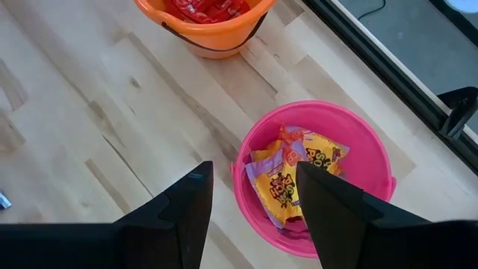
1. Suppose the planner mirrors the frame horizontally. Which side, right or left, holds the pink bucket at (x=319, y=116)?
left
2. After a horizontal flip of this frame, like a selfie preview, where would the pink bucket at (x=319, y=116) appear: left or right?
left
